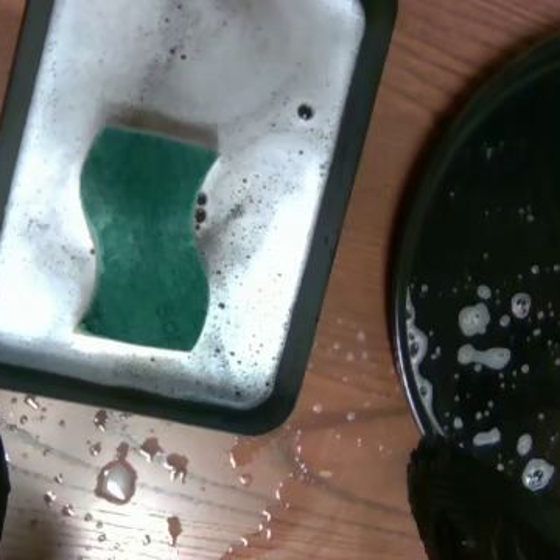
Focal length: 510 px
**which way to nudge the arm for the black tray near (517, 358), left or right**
right

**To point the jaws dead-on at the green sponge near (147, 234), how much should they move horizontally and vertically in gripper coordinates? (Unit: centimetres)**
left 3.3 / down 2.4

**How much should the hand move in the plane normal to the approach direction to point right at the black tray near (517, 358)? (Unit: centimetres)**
right 20.9 / down 12.4

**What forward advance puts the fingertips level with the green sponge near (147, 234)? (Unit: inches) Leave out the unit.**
7.2

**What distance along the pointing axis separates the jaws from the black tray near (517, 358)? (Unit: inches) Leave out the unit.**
8.3

